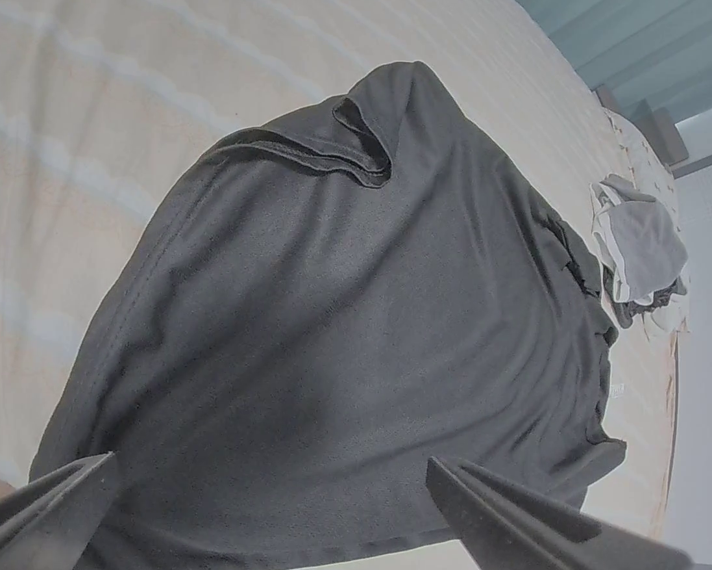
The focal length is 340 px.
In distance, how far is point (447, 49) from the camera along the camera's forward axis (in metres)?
0.40

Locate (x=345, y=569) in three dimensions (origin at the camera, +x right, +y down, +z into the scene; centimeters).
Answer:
(0.4, 18.2, 17.8)

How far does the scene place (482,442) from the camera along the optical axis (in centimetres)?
25.4

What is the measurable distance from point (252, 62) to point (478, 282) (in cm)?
24.5

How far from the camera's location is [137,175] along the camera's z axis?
0.15 metres

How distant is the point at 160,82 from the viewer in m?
0.17

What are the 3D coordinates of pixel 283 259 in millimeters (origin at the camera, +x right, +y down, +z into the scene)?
(-39, -15, 184)

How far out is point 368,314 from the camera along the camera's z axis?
210 millimetres

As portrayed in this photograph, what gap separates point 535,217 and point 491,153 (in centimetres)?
9.3

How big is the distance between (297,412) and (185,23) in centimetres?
27.0

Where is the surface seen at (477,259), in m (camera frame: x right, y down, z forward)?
(0.106, -0.023, 0.295)

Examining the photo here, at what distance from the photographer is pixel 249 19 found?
218 mm

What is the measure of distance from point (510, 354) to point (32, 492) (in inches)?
12.99

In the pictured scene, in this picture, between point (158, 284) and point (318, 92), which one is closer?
point (158, 284)

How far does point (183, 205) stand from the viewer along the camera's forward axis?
0.15m

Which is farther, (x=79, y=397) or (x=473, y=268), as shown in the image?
(x=473, y=268)

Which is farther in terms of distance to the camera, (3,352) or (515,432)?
(515,432)

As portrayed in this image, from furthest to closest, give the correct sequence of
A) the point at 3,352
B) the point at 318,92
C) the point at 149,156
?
the point at 318,92 → the point at 149,156 → the point at 3,352

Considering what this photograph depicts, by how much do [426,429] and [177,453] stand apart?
158 mm

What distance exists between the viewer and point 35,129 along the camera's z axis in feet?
0.38

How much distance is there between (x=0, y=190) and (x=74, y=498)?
15.2cm

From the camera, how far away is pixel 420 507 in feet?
0.68

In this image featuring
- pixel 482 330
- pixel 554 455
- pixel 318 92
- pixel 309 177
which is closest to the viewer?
pixel 309 177
